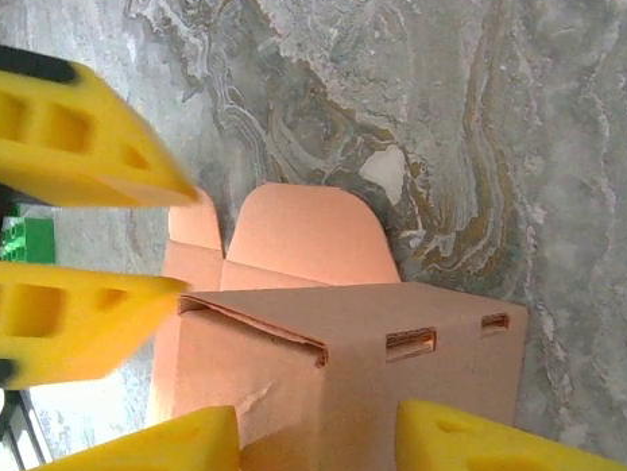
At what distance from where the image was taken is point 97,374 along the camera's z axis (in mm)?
126

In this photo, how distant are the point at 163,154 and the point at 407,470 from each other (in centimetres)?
8.5

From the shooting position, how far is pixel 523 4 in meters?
0.167

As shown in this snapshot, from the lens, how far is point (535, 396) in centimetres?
15.9

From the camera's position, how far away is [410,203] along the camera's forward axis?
0.623ft

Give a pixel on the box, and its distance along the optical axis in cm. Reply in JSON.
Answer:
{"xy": [337, 378], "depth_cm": 9.1}

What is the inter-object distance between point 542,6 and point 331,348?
0.136m

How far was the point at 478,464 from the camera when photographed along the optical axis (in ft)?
0.234

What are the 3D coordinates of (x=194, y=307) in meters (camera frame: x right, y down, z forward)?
(-0.025, 0.015, 0.112)

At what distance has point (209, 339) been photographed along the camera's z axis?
0.104 metres

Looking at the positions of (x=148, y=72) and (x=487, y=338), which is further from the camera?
(x=148, y=72)

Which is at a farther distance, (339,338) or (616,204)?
(616,204)

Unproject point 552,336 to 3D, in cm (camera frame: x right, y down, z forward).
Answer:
(7.1, 3.0, 15.7)

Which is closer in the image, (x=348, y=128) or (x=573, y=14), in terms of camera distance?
(x=573, y=14)

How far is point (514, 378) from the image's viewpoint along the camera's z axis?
0.158 meters

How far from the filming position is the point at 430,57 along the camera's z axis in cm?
18.7

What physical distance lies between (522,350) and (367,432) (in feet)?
0.270
